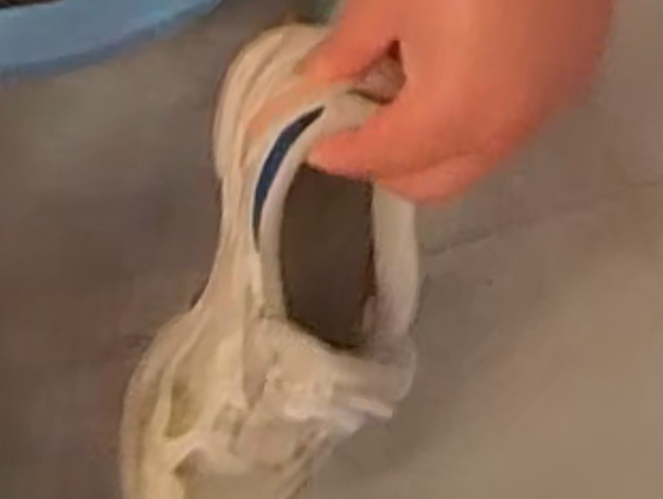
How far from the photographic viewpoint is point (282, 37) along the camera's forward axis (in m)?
0.484

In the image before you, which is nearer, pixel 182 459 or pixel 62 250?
pixel 182 459

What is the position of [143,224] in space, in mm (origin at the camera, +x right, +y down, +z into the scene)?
(-101, -13, 650)

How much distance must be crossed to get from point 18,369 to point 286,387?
0.229m

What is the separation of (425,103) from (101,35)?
0.651 feet

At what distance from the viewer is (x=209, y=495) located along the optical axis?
50.8 centimetres

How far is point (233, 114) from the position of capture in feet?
1.621

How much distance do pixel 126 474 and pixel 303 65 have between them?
0.626 ft

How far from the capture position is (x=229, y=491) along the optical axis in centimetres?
51.0

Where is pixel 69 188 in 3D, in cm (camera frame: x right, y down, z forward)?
(-14.0, -3.2, 64.1)

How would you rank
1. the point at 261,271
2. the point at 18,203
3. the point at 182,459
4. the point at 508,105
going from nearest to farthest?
the point at 508,105
the point at 261,271
the point at 182,459
the point at 18,203

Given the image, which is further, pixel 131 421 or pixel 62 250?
pixel 62 250

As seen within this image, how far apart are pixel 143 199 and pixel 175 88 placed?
6.5 cm

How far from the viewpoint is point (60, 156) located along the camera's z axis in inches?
25.27

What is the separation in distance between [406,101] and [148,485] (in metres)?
0.211

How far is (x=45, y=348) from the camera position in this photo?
621 millimetres

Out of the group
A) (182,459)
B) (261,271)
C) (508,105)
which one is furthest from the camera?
(182,459)

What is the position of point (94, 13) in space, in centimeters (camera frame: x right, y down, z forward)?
(-10.6, -10.5, 53.1)

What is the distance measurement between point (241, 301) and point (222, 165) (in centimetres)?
6.9

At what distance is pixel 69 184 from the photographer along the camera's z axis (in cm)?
64.2

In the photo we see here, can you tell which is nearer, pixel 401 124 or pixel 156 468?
pixel 401 124

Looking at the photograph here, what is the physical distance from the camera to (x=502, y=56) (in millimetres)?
381

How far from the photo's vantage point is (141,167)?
65.4 cm
